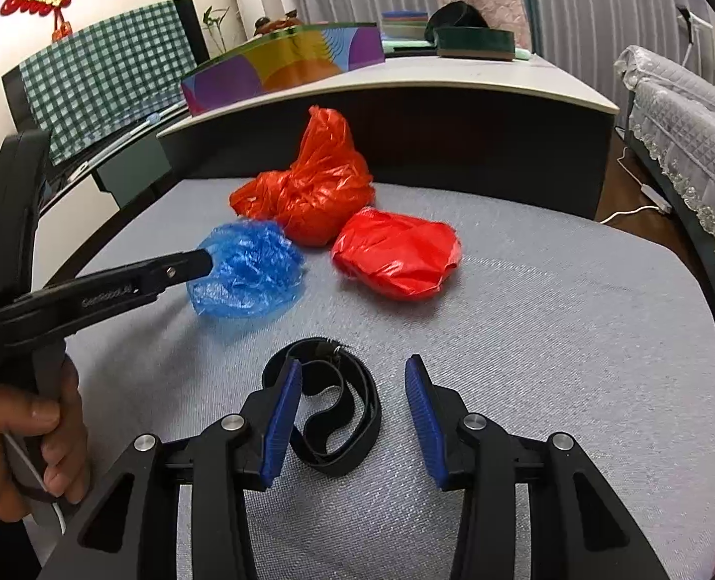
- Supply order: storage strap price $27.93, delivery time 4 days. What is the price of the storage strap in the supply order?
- The storage strap is priced at $27.93.
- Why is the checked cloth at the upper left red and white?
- It isn't; it's green and white.
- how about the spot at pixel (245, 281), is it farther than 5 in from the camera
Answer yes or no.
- Yes
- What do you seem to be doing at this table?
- I seem to be about to pick up the coiled black strap from the table.
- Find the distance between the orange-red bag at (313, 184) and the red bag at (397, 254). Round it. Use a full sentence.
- Taking depth into account, the orange-red bag at (313, 184) and the red bag at (397, 254) are 3 in apart.
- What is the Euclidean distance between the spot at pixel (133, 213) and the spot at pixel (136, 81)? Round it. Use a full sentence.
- A string stretched from the spot at pixel (133, 213) to the spot at pixel (136, 81) would measure 26 in.
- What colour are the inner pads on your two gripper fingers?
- Dark blue
